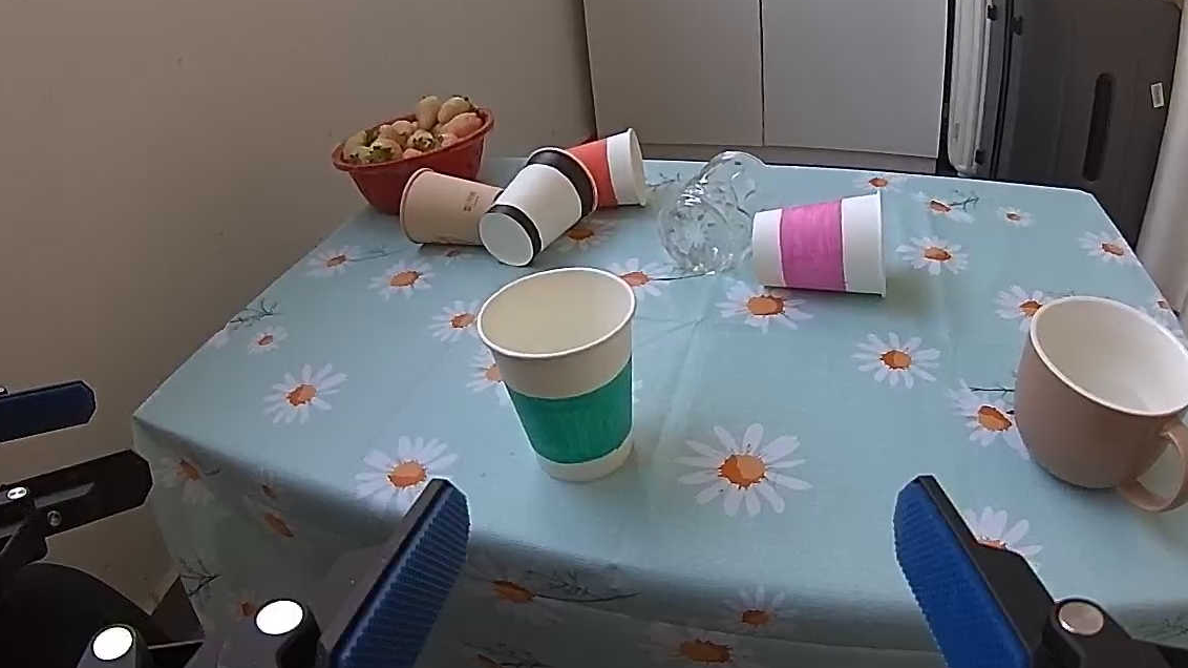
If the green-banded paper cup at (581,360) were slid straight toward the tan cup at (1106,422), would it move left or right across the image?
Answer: right
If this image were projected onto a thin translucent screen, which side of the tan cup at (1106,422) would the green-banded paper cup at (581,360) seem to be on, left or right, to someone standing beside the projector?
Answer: left
